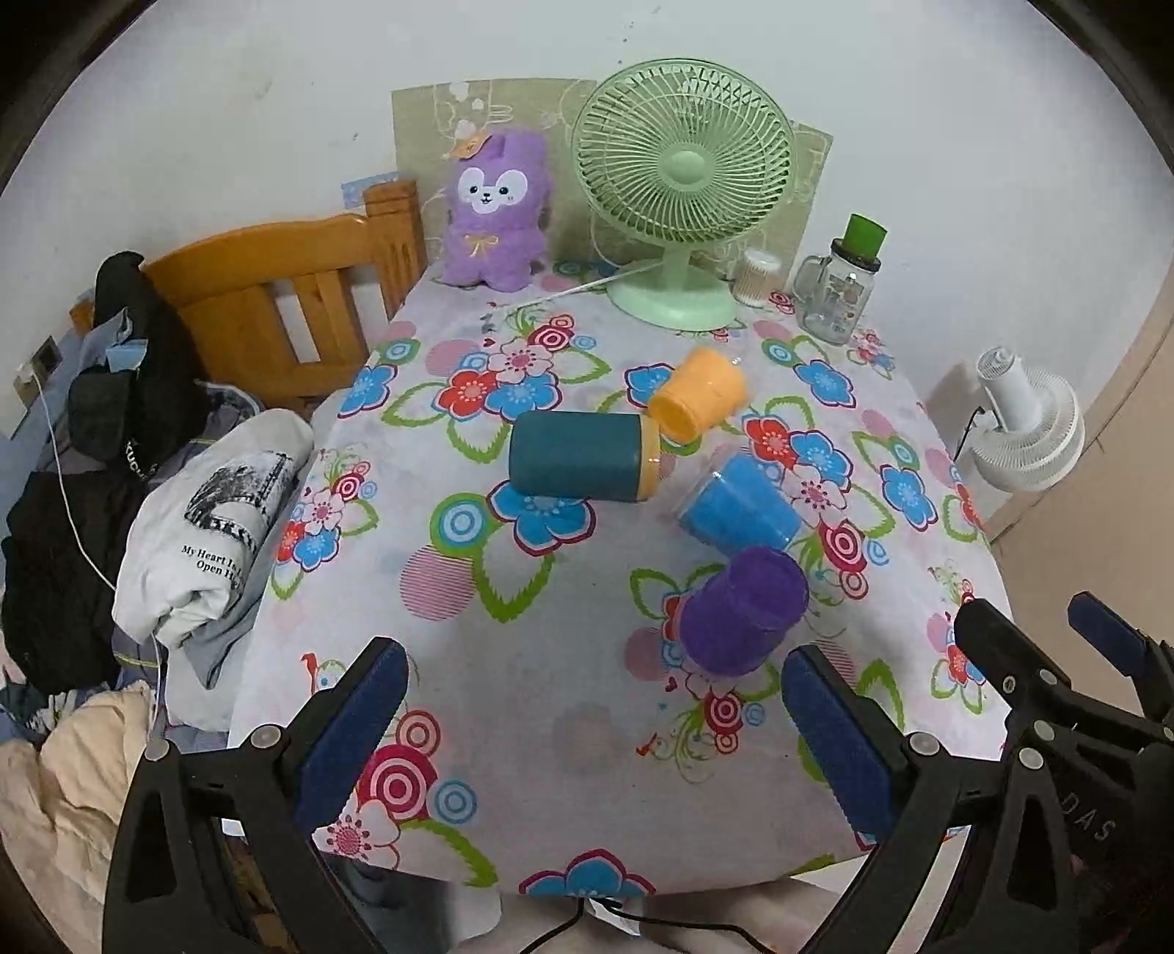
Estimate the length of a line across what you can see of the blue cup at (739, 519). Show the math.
True span ≈ 6.5 cm
Edges: (713, 546), (775, 484)
Apparent span = √((775 − 713)² + (546 − 484)²) = 88 px
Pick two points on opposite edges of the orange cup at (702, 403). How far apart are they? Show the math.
True span ≈ 6.4 cm
Edges: (671, 372), (722, 423)
Apparent span = √((722 − 671)² + (423 − 372)²) = 72 px
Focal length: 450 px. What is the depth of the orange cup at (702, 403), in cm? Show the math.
Depth = focal length × true span ÷ apparent span = 450 × 6.4 ÷ 72 = 40.0 cm
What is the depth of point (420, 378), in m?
0.435
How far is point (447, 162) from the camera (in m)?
0.468
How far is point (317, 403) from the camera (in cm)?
78.4
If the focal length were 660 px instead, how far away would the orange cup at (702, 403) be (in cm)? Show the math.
Depth = focal length × true span ÷ apparent span = 660 × 6.4 ÷ 72 = 58.7 cm
